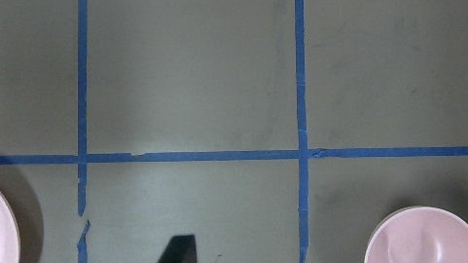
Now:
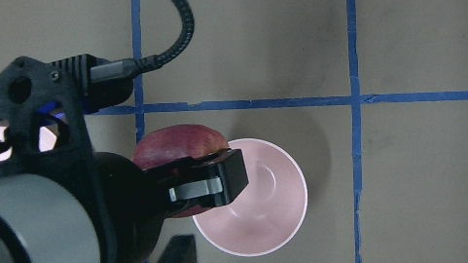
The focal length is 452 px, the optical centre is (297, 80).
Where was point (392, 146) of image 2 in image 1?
[340, 203]
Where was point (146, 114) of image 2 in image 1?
[89, 164]
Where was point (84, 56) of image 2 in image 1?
moved
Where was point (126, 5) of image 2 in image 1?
[72, 53]
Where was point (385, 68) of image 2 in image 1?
[334, 122]
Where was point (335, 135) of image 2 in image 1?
[281, 190]
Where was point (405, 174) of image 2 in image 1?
[352, 232]
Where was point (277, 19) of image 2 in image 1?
[225, 71]
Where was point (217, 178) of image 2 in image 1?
moved
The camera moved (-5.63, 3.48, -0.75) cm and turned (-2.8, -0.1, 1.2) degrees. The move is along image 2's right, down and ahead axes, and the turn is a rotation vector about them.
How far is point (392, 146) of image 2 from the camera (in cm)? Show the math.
Match in image 1: (340, 203)
Lens distortion: small
Corrected for the turn = (340, 203) rotated by (2.8, 0.1, -1.2) degrees = (343, 179)
Shift in x = 343 − 392 = -49 px
Pixels from centre = 343 − 297 = 46 px
Depth = (focal length × move right − pixels from centre × move ahead) ÷ shift = (452 × (-5.63) − 46 × (-0.75)) ÷ (-49) = (-2544.76 − (-34.5)) ÷ (-49) = -2510.26 ÷ (-49) = 51.2 cm
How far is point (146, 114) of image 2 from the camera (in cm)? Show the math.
Match in image 1: (89, 164)
Lens distortion: small
Corrected for the turn = (89, 164) rotated by (2.8, 0.1, -1.2) degrees = (93, 146)
Shift in x = 93 − 146 = -53 px
Pixels from centre = 93 − 297 = -204 px
Depth = (focal length × move right − pixels from centre × move ahead) ÷ shift = (452 × (-5.63) − (-204) × (-0.75)) ÷ (-53) = (-2544.76 − 153) ÷ (-53) = -2697.76 ÷ (-53) = 50.9 cm
